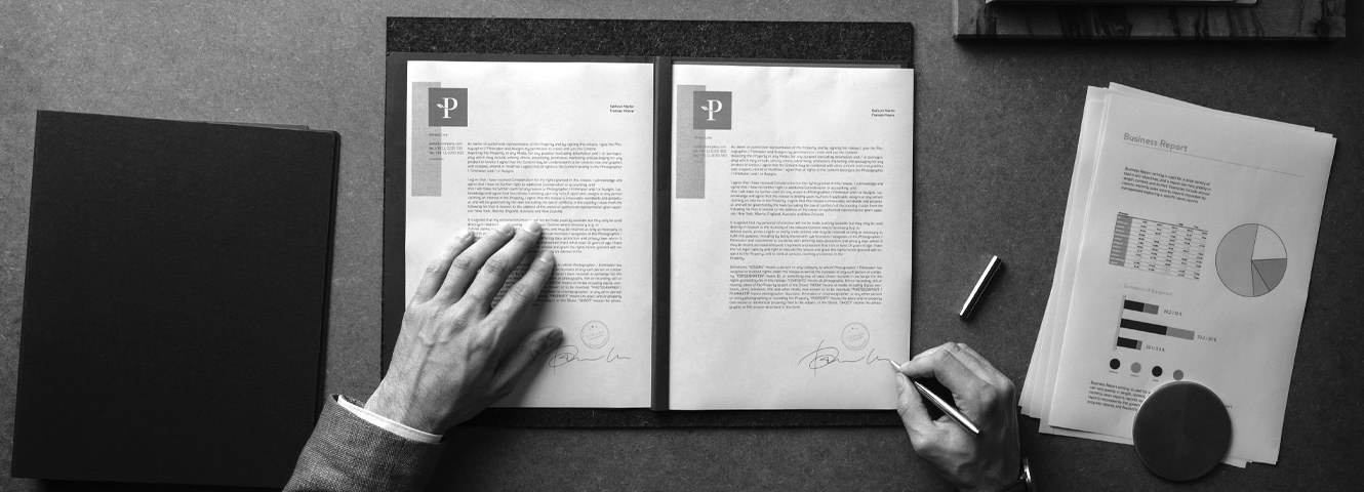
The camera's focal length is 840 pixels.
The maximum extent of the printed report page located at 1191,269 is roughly 28.5 centimetres.
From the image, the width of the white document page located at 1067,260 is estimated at 23.4 centimetres.
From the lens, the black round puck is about 71.0 centimetres away.
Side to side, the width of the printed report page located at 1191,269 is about 19.5 centimetres.
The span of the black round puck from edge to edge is 8.3 centimetres.
